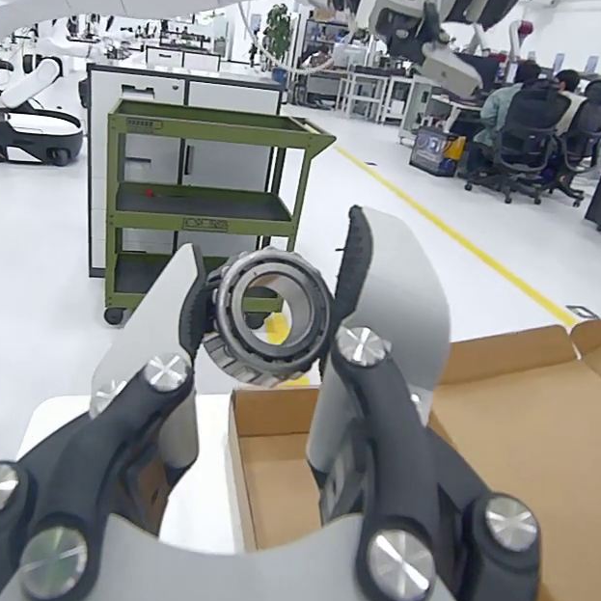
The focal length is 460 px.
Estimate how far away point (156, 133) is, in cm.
136.6
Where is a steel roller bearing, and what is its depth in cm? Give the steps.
Position in the image: (257, 363)
Edge pixels: (262, 386), (274, 248)
Apparent size = sqrt((274 - 262)**2 + (386 - 248)**2) = 139 px
Actual size ~ 3.5 cm
Depth = focal length * actual size / apparent size = 460 * 3.5 / 139 = 11.6 cm
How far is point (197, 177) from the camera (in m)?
1.78
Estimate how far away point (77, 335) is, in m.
1.58
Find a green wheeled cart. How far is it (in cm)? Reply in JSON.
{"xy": [136, 204], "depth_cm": 155.1}
